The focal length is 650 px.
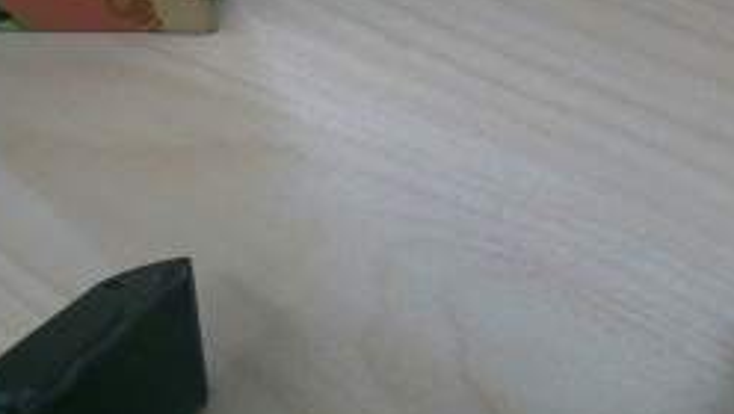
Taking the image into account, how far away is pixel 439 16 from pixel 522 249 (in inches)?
2.24

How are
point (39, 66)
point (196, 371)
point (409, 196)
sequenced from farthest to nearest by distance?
point (39, 66) → point (409, 196) → point (196, 371)

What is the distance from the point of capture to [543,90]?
0.12 meters

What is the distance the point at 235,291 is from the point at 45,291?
0.106 feet

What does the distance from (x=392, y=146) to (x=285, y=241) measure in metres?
0.03

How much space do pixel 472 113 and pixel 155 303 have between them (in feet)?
0.23

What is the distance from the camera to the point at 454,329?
10.2 centimetres

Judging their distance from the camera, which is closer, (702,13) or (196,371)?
(196,371)

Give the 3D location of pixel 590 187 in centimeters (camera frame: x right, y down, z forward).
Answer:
(4.0, -0.3, 11.2)

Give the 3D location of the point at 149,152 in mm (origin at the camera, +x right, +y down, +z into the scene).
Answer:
(-40, -10, 126)

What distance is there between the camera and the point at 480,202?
0.11 meters

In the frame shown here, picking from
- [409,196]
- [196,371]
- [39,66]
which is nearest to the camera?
[196,371]

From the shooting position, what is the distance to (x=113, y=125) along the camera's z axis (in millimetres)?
129

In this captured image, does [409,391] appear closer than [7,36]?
Yes

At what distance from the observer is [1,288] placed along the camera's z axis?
11.4cm

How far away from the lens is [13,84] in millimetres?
138

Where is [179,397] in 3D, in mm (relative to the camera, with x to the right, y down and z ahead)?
(-24, 24, 84)

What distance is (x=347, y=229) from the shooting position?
0.11 m

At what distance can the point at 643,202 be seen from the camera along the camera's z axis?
4.31 inches

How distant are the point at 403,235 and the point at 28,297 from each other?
6.3 cm

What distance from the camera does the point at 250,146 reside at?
12.5 centimetres

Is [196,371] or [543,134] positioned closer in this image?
[196,371]
